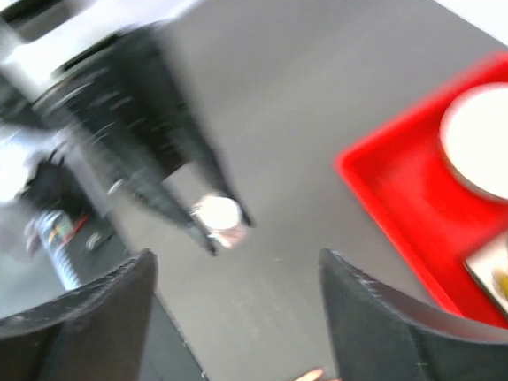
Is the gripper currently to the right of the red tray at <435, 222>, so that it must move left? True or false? False
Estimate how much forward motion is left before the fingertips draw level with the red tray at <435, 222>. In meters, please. The along-axis distance from the fingertips to the red tray at <435, 222> works out to 0.228 m.
